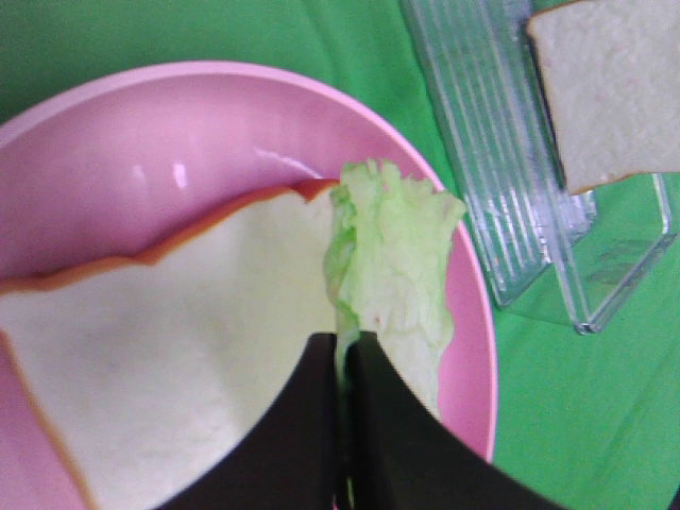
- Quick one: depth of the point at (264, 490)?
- Roughly 2.5 in.
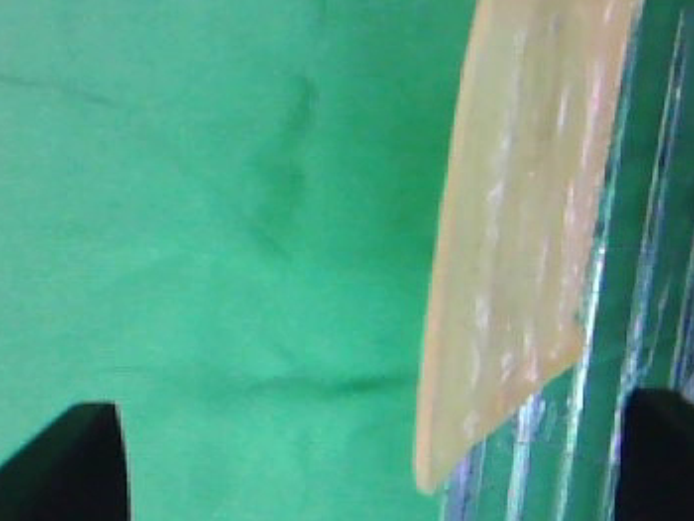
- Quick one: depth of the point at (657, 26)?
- Roughly 8.3 in.
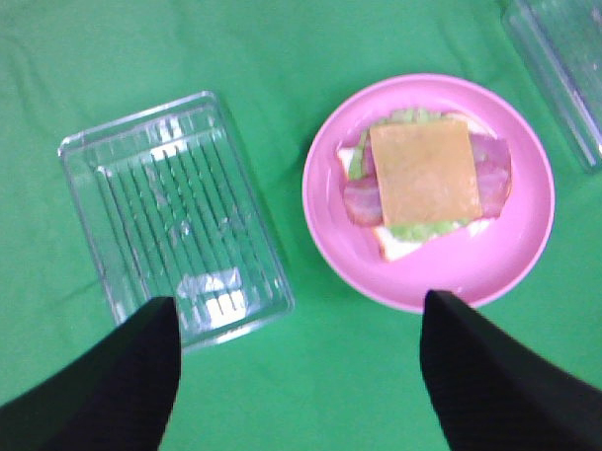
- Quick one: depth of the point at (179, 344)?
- Roughly 4.8 in.
